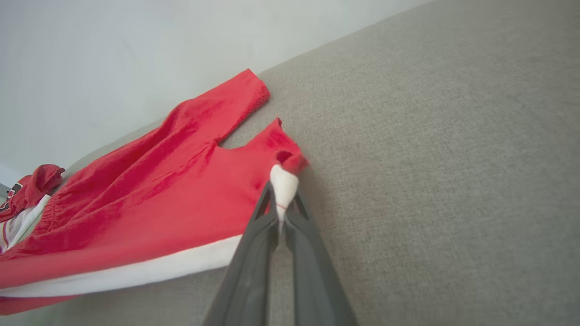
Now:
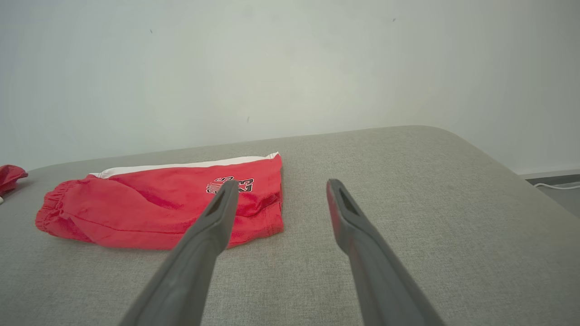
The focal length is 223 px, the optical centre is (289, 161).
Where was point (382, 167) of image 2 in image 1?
[423, 56]
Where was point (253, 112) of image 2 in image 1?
[253, 39]
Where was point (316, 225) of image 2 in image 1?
[333, 157]
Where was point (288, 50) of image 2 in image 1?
out of view
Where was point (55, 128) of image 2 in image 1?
[82, 118]
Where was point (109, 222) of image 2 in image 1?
[115, 199]
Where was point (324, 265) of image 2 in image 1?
[346, 207]
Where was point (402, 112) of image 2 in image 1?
out of view
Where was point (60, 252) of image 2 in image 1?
hidden
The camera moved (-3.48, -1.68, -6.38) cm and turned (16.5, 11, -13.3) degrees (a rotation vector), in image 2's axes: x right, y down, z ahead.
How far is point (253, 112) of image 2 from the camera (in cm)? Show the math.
Match in image 1: (253, 39)
Lens distortion: small
Without the rotation = (253, 39) rotated by (-16.5, -11, 13.3) degrees = (234, 101)
Shift in x = 234 − 253 = -19 px
Pixels from centre = 234 − 289 = -55 px
Depth = (focal length × move right − pixels from centre × move ahead) ÷ shift = (223 × (-3.48) − (-55) × (-6.38)) ÷ (-19) = (-776.04 − 350.9) ÷ (-19) = -1126.94 ÷ (-19) = 59.3 cm
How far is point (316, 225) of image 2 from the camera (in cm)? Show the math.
Match in image 1: (333, 157)
Lens distortion: small
Without the rotation = (333, 157) rotated by (-16.5, -11, 13.3) degrees = (283, 227)
Shift in x = 283 − 316 = -33 px
Pixels from centre = 283 − 289 = -6 px
Depth = (focal length × move right − pixels from centre × move ahead) ÷ shift = (223 × (-3.48) − (-6) × (-6.38)) ÷ (-33) = (-776.04 − 38.28) ÷ (-33) = -814.32 ÷ (-33) = 24.7 cm
